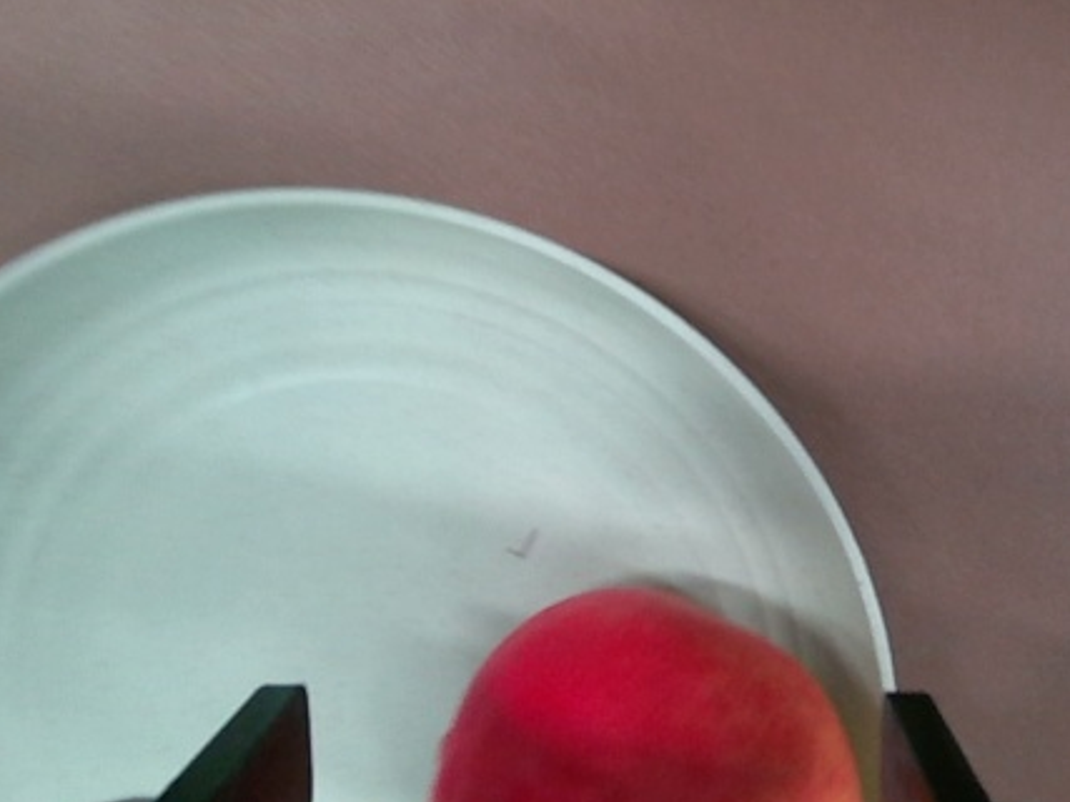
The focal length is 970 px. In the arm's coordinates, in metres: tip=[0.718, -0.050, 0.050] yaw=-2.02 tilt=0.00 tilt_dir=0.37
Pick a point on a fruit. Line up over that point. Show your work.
Fruit: pixel (647, 783)
Where the gripper would land: (604, 712)
Gap right in the image ≈ 0.007 m
Gap up in the image ≈ -0.005 m
Image right, in the arm's axes = (cos(yaw), sin(yaw)) = (cos(-2.02), sin(-2.02)) = (-0.434, -0.901)
Image up, in the arm's axes = (-sin(yaw), cos(yaw)) = (0.901, -0.434)
Move = gap right · image right + gap up · image up = 0.007 · (-0.434, -0.901) + (-0.005) · (0.901, -0.434) = (-0.008, -0.004) m
Goal = tip + move = (0.718, -0.050) + (-0.008, -0.004) = (0.710, -0.054) m
Length of the move = √((-0.008)² + (-0.004)²) = 0.009 m
Lined up before the move (within 0.02 m)? 0.009 < 0.02, so yes
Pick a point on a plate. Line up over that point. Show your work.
Plate: pixel (234, 482)
Where the gripper would land: (604, 712)
Gap right in the image ≈ -0.081 m
Gap up in the image ≈ 0.030 m
Image right, in the arm's axes = (cos(yaw), sin(yaw)) = (cos(-2.02), sin(-2.02)) = (-0.434, -0.901)
Image up, in the arm's axes = (-sin(yaw), cos(yaw)) = (0.901, -0.434)
Move = gap right · image right + gap up · image up = -0.081 · (-0.434, -0.901) + 0.030 · (0.901, -0.434) = (0.062, 0.060) m
Goal = tip + move = (0.718, -0.050) + (0.062, 0.060) = (0.780, 0.010) m
Length of the move = √(0.062² + 0.060²) = 0.086 m
Lined up before the move (within 0.02 m)? 0.086 ≥ 0.02, so no
